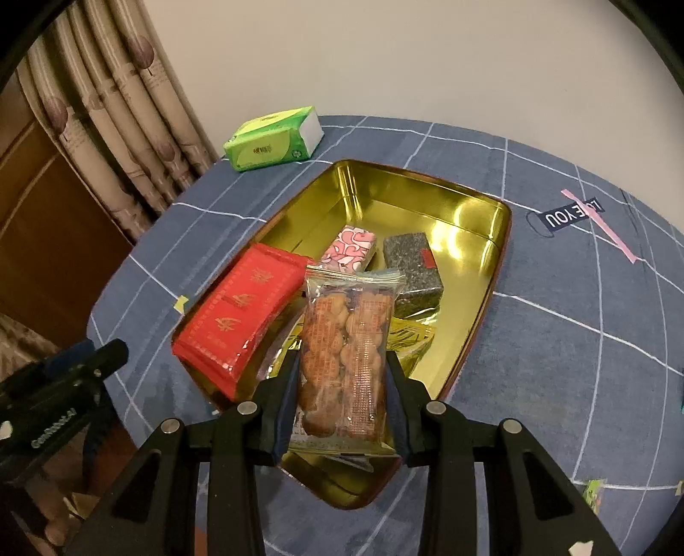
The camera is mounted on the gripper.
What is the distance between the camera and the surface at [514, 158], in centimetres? I'd say 27.8 cm.
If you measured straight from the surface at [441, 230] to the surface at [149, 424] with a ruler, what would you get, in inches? That's roughly 13.2 in.
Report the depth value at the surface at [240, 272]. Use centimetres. Maybe 17.7 cm.
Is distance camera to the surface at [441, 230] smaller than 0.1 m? No.
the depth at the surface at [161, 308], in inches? Somewhere near 9.9 in.
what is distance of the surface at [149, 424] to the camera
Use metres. Maybe 0.176 m.
